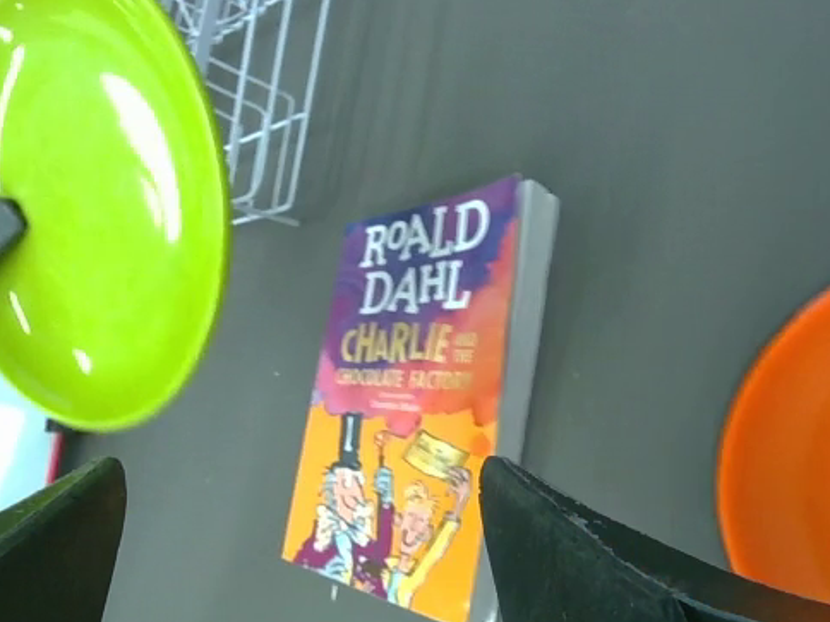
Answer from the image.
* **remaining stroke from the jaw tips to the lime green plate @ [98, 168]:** 4.6 inches
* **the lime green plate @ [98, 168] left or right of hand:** left
